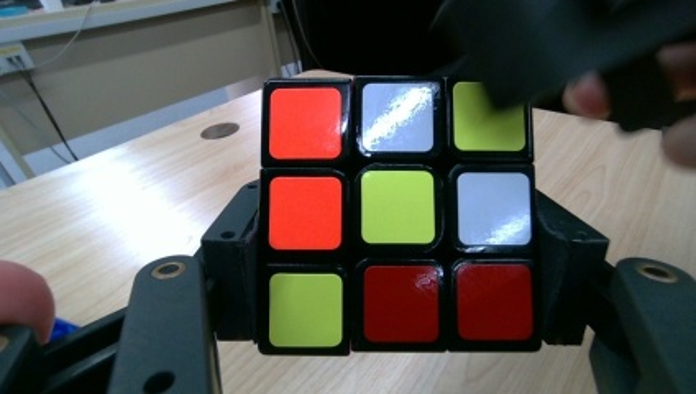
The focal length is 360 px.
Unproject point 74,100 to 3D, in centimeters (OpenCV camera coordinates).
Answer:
(-99.0, -34.9, 128.0)

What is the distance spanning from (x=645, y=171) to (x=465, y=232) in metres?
0.327

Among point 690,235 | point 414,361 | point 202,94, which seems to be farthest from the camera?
point 202,94

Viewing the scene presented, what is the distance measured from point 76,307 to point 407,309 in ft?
0.837

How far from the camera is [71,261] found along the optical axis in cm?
27.2

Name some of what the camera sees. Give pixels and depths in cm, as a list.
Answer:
- cube (398, 222): 7.6 cm

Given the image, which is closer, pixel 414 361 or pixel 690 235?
pixel 414 361

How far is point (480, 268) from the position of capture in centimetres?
7.4

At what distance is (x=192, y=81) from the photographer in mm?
1586

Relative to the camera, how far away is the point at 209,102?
167.6cm

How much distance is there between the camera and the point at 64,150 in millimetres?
1311

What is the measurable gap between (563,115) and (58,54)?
4.992ft

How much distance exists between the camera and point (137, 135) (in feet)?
4.852

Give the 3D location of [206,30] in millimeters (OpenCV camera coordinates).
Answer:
(-621, -731, 1551)

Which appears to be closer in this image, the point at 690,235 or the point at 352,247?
the point at 352,247

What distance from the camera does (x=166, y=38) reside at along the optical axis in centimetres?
144.1

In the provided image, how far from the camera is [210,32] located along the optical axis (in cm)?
157.0

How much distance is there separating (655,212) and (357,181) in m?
0.292
